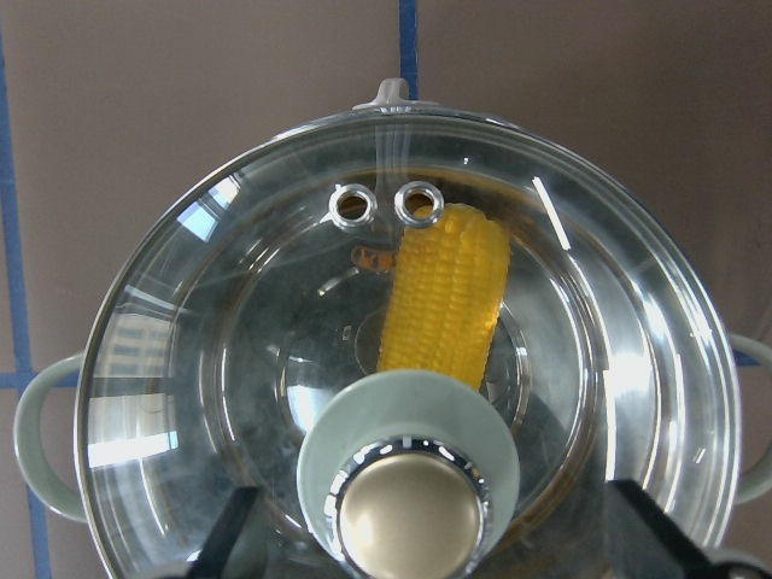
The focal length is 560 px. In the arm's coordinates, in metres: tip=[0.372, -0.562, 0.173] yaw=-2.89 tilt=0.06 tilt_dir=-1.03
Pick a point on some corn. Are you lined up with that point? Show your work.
Corn: pixel (454, 262)
Going straight down, the gripper lands at: (431, 495)
Offset right in the picture ≈ 0.015 m
Offset up in the picture ≈ 0.067 m
Picture right, in the arm's axes = (cos(yaw), sin(yaw)) = (cos(-2.89), sin(-2.89)) = (-0.969, -0.249)
Picture up, in the arm's axes = (-sin(yaw), cos(yaw)) = (0.249, -0.969)
Move = offset right · picture right + offset up · picture up = 0.015 · (-0.969, -0.249) + 0.067 · (0.249, -0.969) = (0.002, -0.069) m
New position = tip + move = (0.372, -0.562) + (0.002, -0.069) = (0.374, -0.631) m
Distance to move = √(0.002² + (-0.069)²) = 0.069 m
Lined up (within 0.02 m)? 0.069 ≥ 0.02, so no
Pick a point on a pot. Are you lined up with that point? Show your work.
Pot: pixel (234, 358)
Going straight down, the gripper lands at: (431, 495)
Offset right in the picture ≈ -0.088 m
Offset up in the picture ≈ 0.023 m
Picture right, in the arm's axes = (cos(yaw), sin(yaw)) = (cos(-2.89), sin(-2.89)) = (-0.969, -0.249)
Picture up, in the arm's axes = (-sin(yaw), cos(yaw)) = (0.249, -0.969)
Move = offset right · picture right + offset up · picture up = -0.088 · (-0.969, -0.249) + 0.023 · (0.249, -0.969) = (0.091, 0.000) m
New position = tip + move = (0.372, -0.562) + (0.091, 0.000) = (0.463, -0.562) m
Distance to move = √(0.091² + 0.000²) = 0.091 m
Lined up (within 0.02 m)? 0.091 ≥ 0.02, so no
